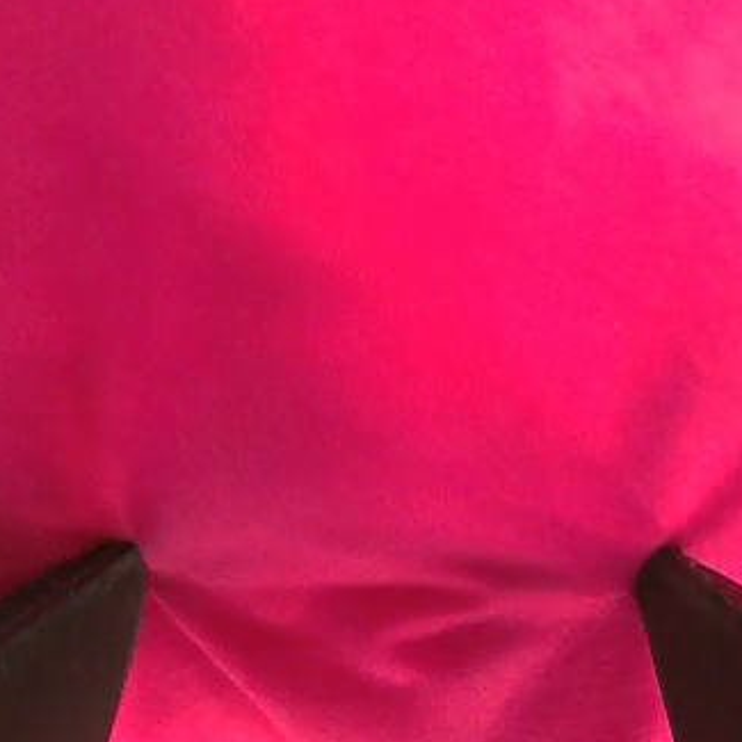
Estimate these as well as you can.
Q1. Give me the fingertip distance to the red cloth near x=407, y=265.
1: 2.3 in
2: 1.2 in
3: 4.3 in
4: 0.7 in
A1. 1

